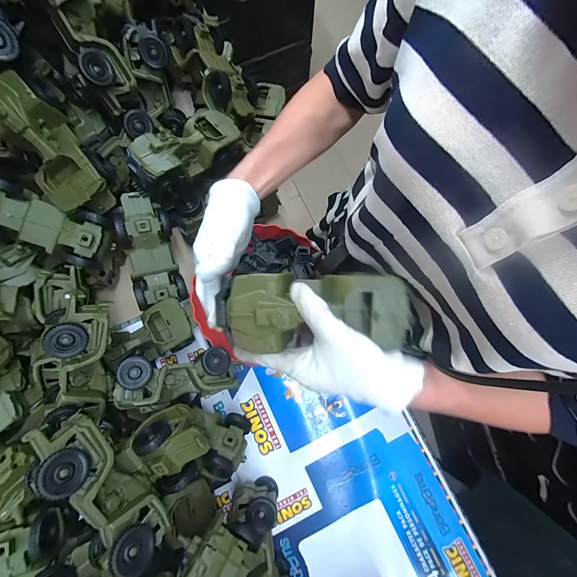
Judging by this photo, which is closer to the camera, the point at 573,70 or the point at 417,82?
the point at 573,70

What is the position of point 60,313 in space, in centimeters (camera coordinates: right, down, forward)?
(-31.4, 3.4, 39.9)

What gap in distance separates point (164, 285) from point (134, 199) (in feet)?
0.474

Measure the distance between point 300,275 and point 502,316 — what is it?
1.161 feet

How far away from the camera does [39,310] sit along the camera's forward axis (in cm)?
39.2

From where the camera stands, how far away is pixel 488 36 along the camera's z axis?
0.507 ft

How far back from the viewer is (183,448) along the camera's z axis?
367 mm

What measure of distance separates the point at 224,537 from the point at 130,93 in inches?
25.14

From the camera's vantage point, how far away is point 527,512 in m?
0.663

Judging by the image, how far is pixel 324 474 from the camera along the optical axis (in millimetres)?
492

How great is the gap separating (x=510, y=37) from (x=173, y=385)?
0.495 meters

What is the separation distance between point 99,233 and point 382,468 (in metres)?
0.594

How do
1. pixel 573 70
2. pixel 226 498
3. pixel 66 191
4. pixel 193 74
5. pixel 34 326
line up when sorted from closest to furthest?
pixel 573 70, pixel 66 191, pixel 34 326, pixel 226 498, pixel 193 74

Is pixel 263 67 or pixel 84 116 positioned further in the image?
pixel 263 67

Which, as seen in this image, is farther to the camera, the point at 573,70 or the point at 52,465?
the point at 52,465

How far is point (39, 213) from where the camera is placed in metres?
0.407

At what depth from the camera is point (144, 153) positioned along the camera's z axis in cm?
43.4

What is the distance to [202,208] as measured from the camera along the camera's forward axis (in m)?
0.509

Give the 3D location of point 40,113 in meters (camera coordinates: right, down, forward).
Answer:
(-0.326, -0.231, 0.383)

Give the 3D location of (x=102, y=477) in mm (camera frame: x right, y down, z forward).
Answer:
(-201, 204, 314)

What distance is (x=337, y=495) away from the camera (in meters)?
0.485

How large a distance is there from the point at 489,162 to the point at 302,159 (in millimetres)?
236

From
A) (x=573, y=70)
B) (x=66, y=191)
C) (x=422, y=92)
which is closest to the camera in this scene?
(x=573, y=70)
